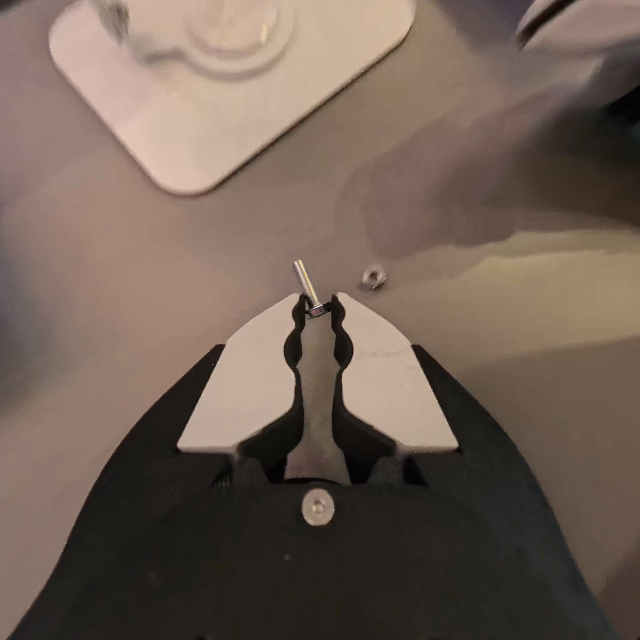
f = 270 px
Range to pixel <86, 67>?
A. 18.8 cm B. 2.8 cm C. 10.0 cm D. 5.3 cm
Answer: A
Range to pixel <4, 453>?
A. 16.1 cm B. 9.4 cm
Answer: A
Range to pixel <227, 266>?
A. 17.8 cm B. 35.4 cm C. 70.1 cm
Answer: A
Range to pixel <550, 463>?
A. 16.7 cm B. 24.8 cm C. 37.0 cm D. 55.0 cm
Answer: A
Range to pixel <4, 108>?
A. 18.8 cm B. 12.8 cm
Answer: A
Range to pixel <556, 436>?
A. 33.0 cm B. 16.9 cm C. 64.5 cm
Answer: B
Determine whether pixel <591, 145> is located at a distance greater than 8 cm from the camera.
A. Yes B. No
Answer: A
